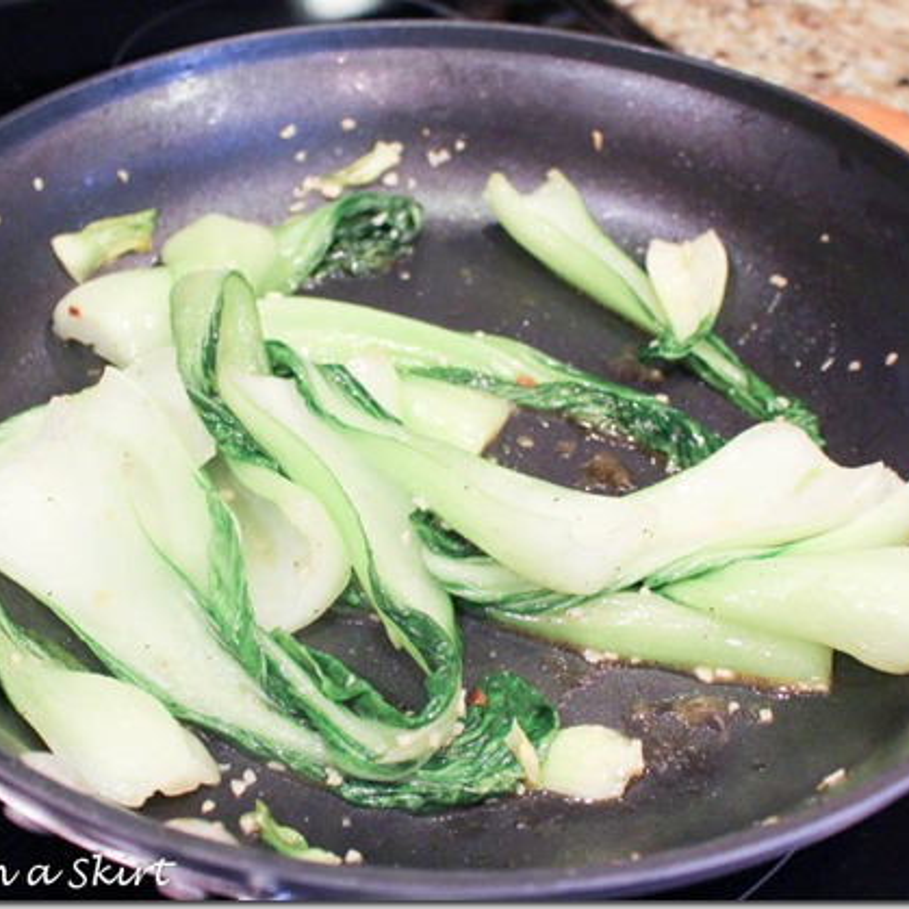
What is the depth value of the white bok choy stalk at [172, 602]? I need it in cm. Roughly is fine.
40
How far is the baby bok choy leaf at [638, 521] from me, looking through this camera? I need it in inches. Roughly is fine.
16
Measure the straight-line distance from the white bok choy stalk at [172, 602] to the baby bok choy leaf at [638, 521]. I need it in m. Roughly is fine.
0.10
